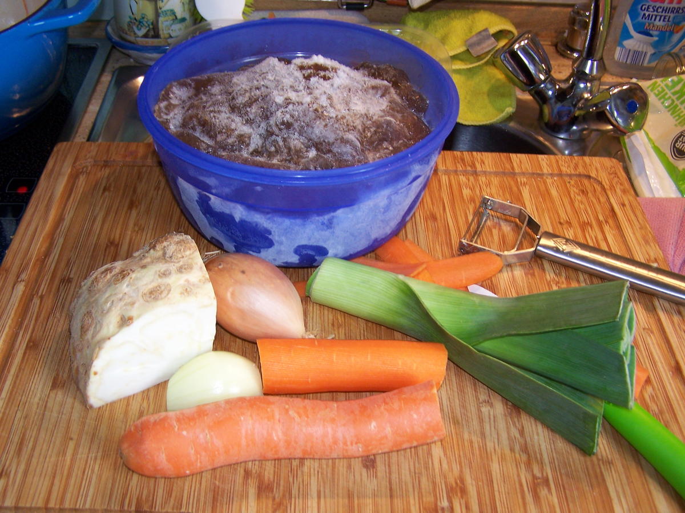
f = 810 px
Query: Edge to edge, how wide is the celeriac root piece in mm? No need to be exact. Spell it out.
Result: seventy millimetres
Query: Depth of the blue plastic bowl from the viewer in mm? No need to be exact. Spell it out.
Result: four hundred thirty-six millimetres
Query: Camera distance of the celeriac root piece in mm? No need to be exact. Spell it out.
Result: four hundred nineteen millimetres
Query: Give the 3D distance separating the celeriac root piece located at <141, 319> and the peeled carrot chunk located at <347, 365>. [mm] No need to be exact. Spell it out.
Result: one hundred thirteen millimetres
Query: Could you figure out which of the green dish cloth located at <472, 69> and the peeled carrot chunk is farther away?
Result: the green dish cloth
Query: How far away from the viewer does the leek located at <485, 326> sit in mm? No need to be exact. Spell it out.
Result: four hundred fifty-five millimetres
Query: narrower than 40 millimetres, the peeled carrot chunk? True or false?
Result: true
